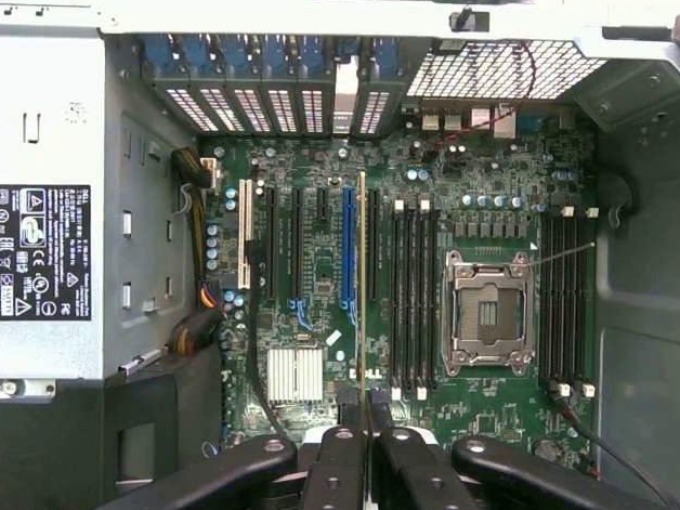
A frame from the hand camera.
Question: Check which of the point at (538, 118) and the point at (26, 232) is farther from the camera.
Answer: the point at (538, 118)

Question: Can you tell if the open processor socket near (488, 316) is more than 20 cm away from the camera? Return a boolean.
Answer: true

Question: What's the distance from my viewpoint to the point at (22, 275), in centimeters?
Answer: approx. 19.8 cm

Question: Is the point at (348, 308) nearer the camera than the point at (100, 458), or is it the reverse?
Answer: the point at (100, 458)

